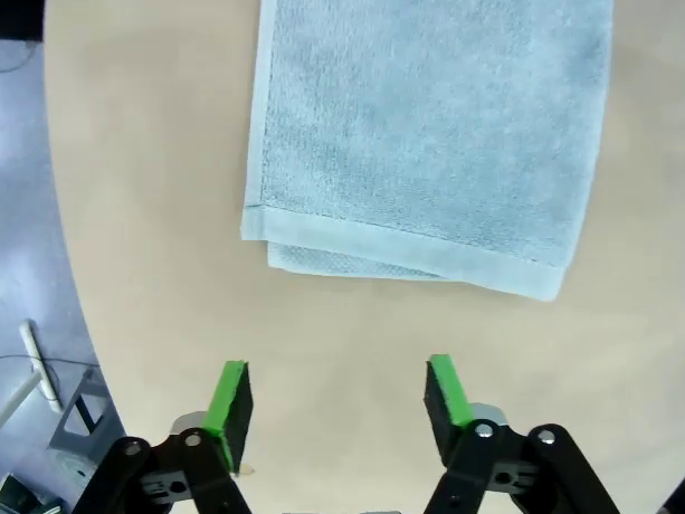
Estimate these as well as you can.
Query: Measure pixel [277, 51] to the towel at [429, 124], straight line. In centimeters, please.
Result: 8.0 cm
Query: Estimate the camera's range to the towel at [429, 124]. In centimeters, please.
Result: 18.5 cm
Query: How far is pixel [191, 449] from where the picture was taken in centimeters?
Result: 9.5 cm
Query: depth of pixel [407, 102]
In centimeters, please.
Result: 18.1 cm
Query: How long would a straight line from pixel [188, 450] to pixel [407, 102] be in centimeters?
Result: 16.8 cm
Query: Quick one: pixel [188, 450] nearer the lens than pixel [277, 51]?
Result: yep
Query: What distance separates pixel [641, 112] from the camera in centimeters?
Result: 17.3 cm
